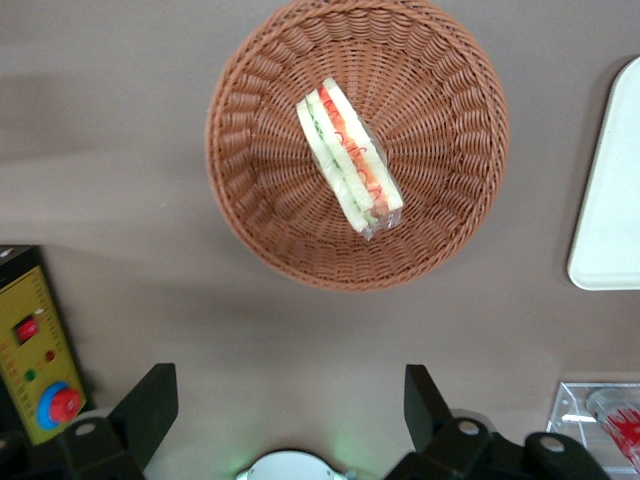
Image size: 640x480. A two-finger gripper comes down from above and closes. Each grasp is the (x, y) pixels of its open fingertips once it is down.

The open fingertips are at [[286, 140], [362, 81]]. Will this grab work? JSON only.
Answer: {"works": false, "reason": "slips"}

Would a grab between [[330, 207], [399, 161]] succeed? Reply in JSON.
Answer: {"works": true}

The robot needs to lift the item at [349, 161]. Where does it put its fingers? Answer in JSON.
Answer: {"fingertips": [[324, 195], [391, 155]]}

